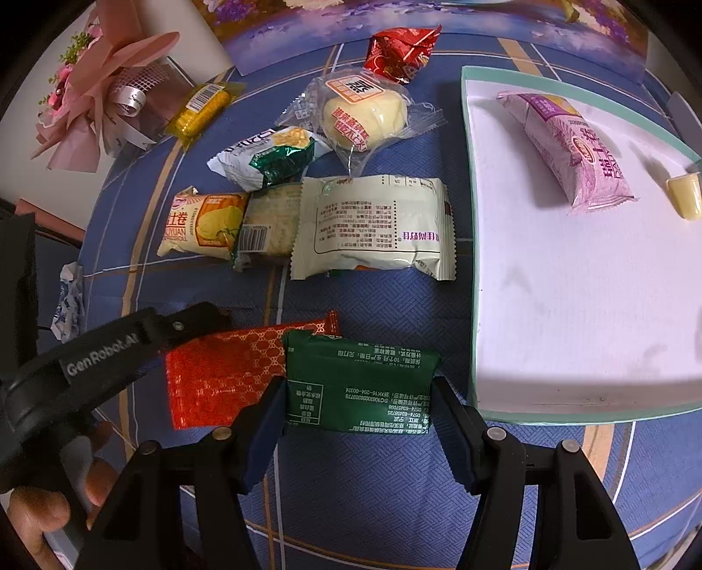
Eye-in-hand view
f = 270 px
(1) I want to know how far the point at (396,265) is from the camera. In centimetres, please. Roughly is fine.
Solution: Approximately 13 centimetres.
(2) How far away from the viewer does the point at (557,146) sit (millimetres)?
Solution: Approximately 98 millimetres.
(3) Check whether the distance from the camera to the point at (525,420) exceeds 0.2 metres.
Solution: No.
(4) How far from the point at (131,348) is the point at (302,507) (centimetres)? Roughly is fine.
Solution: Approximately 14 centimetres.
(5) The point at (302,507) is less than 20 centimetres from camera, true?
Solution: Yes.
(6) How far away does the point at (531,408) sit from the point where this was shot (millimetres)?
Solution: Approximately 111 millimetres.
